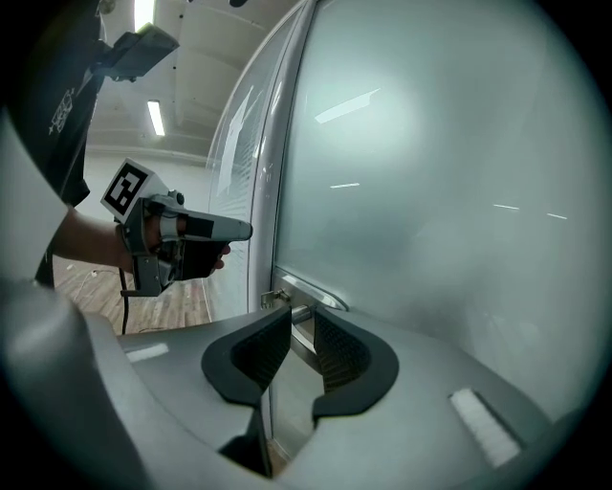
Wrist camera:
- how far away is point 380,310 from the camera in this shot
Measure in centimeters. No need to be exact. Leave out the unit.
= 13
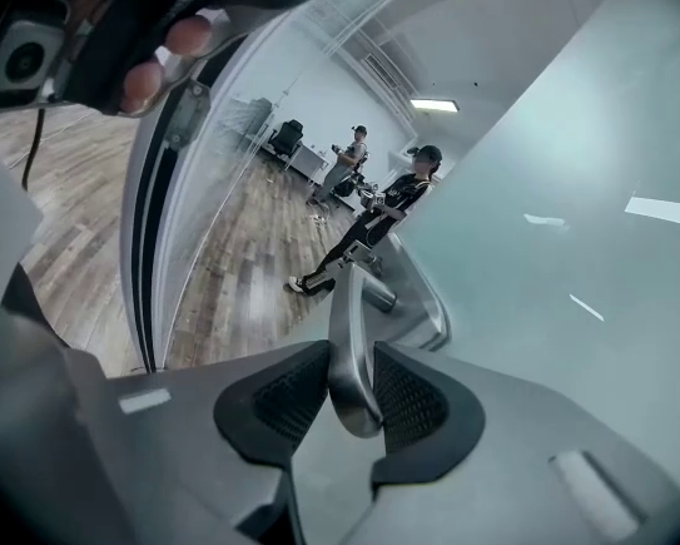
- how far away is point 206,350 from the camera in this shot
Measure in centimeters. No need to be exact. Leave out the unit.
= 91
